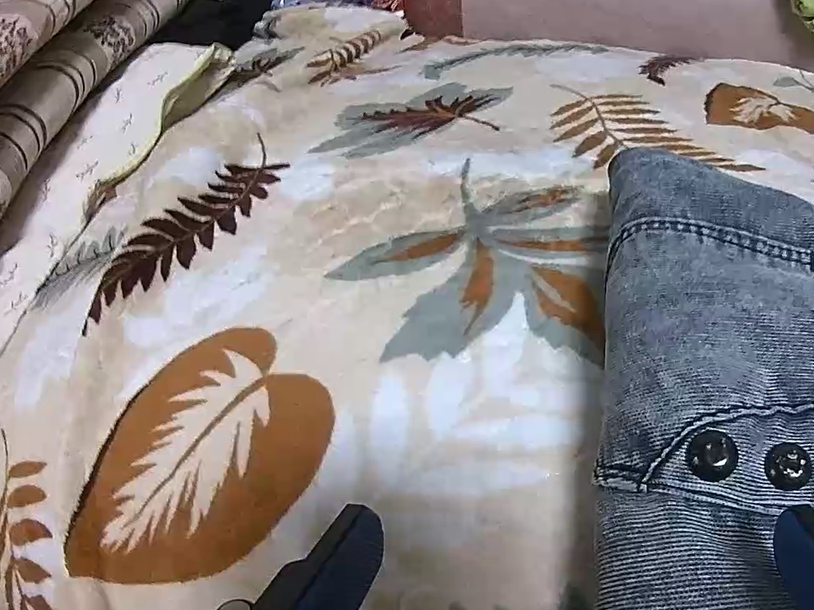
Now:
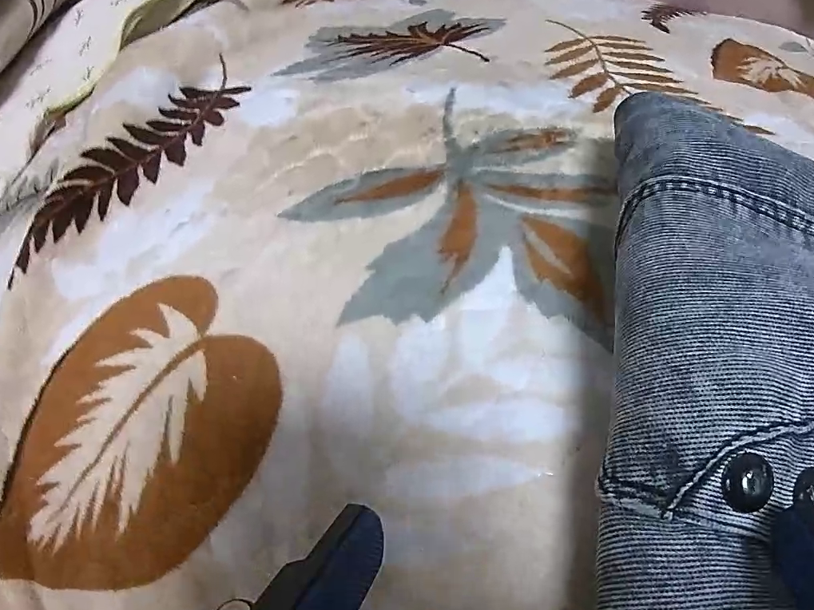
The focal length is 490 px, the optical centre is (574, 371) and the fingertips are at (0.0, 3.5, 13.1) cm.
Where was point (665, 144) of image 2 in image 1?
[641, 192]
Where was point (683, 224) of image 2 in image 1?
[654, 257]
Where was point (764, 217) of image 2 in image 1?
[728, 245]
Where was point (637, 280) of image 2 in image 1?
[618, 306]
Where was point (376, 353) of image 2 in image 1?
[412, 383]
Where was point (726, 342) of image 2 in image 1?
[688, 345]
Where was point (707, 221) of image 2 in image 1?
[675, 252]
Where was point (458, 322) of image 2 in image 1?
[480, 355]
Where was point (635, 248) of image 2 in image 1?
[617, 282]
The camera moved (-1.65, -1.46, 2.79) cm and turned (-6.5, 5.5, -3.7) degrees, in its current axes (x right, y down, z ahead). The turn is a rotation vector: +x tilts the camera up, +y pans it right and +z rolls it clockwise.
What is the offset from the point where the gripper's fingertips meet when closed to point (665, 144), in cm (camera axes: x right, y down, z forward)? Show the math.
In image 1: (641, 192)
Lens distortion: noticeable, but triangulation still works here
Without the rotation = (641, 192) rotated by (6.5, -5.5, 3.7) degrees = (609, 132)
Shift in x = 609 − 665 = -56 px
Pixels from centre = 609 − 574 = 35 px
Depth = (focal length × move right − pixels from centre × move ahead) / shift = (490 × (-1.65) − 35 × 2.79) / (-56) = (-808.5 − 97.65) / (-56) = -906.15 / (-56) = 16.2 cm
Right of the camera ≈ 3.3 cm
Down from the camera ≈ -8.2 cm
Offset = (right, down, depth) − fingertips = (3.3, -8.2, 16.2) − (0.0, 3.5, 13.1) = (3.3, -11.7, 3.1) cm
Would closing now pinch that exact spot? no
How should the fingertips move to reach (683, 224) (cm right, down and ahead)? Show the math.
In image 1: (654, 257)
Lens distortion: small
Without the rotation = (654, 257) rotated by (6.5, -5.5, 3.7) degrees = (617, 202)
Shift in x = 617 − 683 = -66 px
Pixels from centre = 617 − 574 = 43 px
Depth = (focal length × move right − pixels from centre × move ahead) / shift = (490 × (-1.65) − 43 × 2.79) / (-66) = (-808.5 − 119.97) / (-66) = -928.47 / (-66) = 14.1 cm
Right of the camera ≈ 3.3 cm
Down from the camera ≈ -4.4 cm
Offset = (right, down, depth) − fingertips = (3.3, -4.4, 14.1) − (0.0, 3.5, 13.1) = (3.3, -7.9, 1.0) cm
Would closing now pinch that exact spot? no
